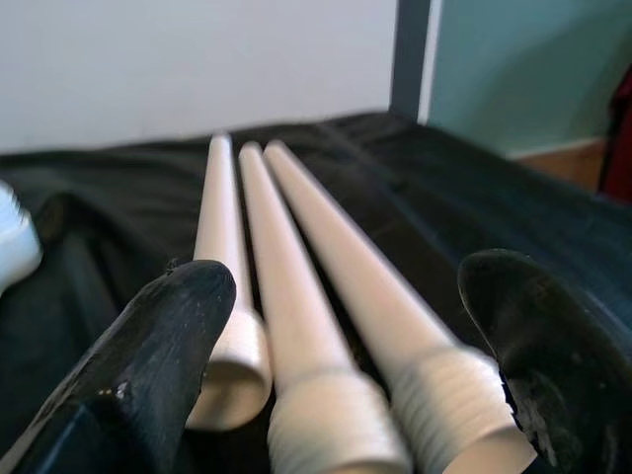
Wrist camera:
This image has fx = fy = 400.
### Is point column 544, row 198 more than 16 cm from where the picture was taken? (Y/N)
Y

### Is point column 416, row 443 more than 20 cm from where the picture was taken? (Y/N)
N

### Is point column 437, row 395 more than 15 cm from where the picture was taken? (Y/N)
N

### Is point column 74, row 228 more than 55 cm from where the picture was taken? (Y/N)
N

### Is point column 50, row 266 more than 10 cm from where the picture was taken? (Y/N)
Y

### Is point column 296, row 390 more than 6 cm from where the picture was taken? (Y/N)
Y

